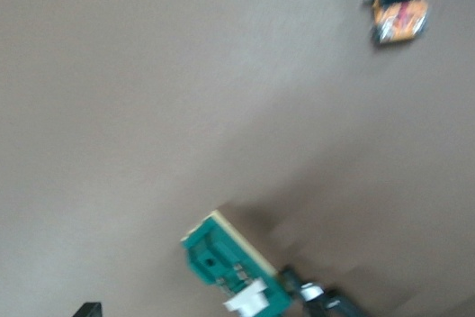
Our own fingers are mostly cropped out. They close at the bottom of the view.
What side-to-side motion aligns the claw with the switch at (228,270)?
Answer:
0.8 inches right
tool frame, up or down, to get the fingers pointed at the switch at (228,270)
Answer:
down
